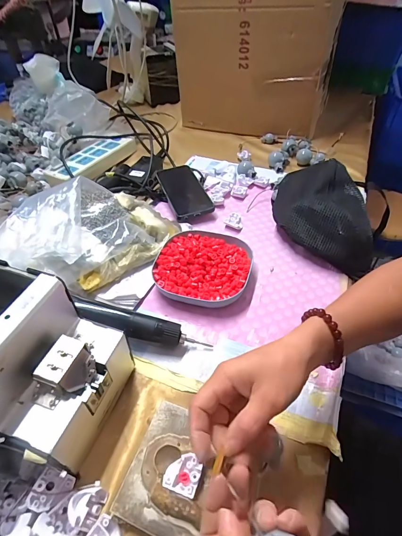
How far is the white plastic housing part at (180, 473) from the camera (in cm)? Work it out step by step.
Endpoints: (192, 452), (176, 494)
Actual span ~ 4.0 cm
Span in the image = sqrt((192 - 176)**2 + (494 - 452)**2) = 45 px
Focal length ~ 310 px
Depth = focal length * actual span / span in the image = 310 * 4.0 / 45 = 27.6 cm
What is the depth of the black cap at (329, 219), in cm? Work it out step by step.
Endpoints: (292, 171), (361, 277)
Actual span ~ 21.6 cm
Span in the image = sqrt((361 - 292)**2 + (277 - 171)**2) = 126 px
Depth = focal length * actual span / span in the image = 310 * 21.6 / 126 = 53.1 cm
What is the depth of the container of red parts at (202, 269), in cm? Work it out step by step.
Endpoints: (151, 269), (252, 269)
Actual span ~ 15.0 cm
Span in the image = 252 - 151 = 101 px
Depth = focal length * actual span / span in the image = 310 * 15.0 / 101 = 46.0 cm
